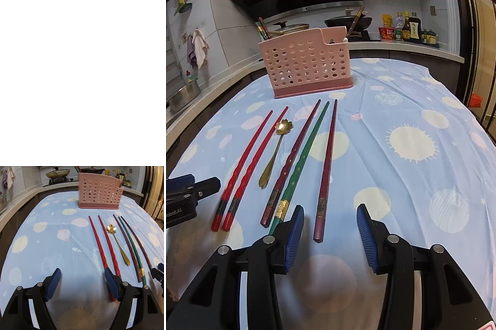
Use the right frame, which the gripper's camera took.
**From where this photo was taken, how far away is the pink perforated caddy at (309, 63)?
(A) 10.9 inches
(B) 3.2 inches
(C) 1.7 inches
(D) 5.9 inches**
A

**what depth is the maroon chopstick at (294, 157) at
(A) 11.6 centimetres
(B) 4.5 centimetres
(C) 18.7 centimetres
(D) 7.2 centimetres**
C

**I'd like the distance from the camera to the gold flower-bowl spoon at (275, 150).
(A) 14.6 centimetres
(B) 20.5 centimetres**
B

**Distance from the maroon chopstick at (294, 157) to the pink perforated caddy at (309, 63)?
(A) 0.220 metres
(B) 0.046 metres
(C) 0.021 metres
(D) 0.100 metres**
A

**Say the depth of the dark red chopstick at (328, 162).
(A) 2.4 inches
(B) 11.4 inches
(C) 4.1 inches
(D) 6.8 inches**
D

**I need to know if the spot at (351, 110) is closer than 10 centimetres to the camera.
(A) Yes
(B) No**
B

